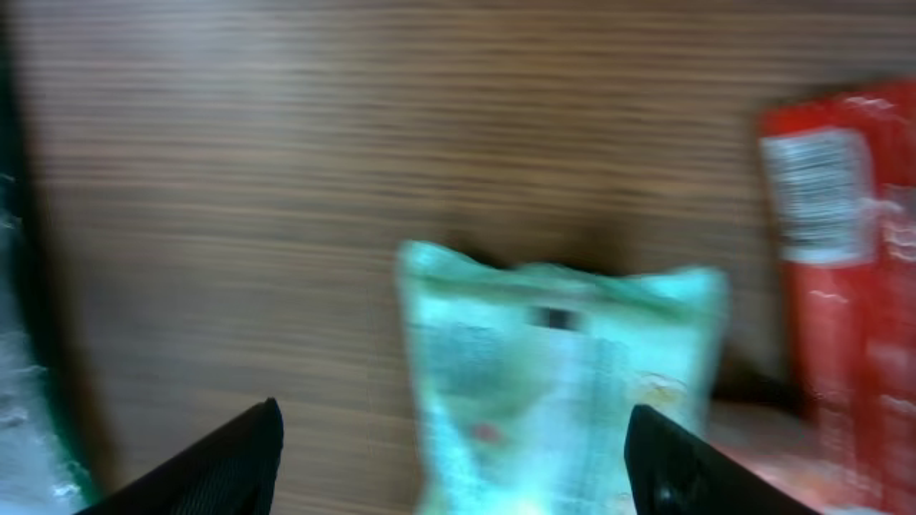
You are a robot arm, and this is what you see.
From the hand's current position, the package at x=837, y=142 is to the right.
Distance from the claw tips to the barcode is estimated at 4.3 inches.
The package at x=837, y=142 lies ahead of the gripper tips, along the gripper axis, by 1.7 inches.
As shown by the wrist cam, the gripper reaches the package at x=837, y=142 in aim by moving up.
